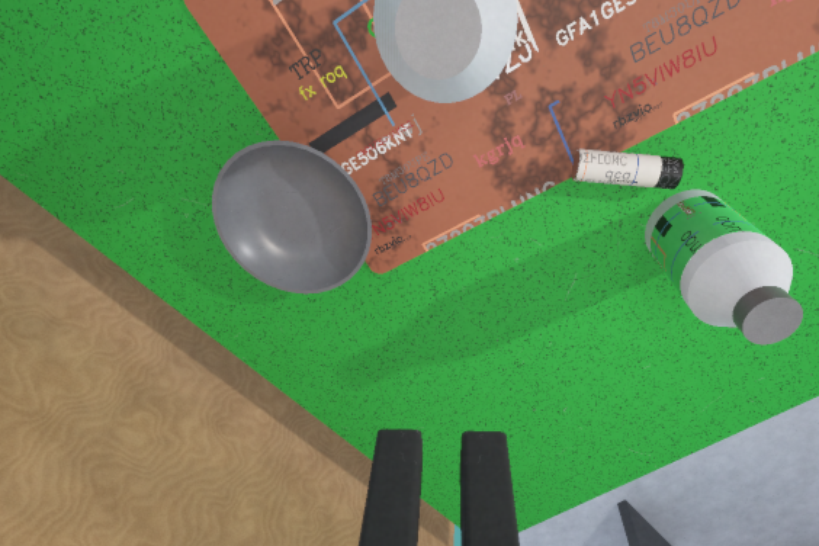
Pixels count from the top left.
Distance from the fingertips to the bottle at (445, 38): 15 cm.
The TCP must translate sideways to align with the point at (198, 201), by 19 cm left.
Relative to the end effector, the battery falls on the right.
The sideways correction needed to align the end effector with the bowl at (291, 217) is 12 cm left.
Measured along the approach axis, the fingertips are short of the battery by 28 cm.
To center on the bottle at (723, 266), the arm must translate right.
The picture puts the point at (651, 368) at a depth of 45 cm.
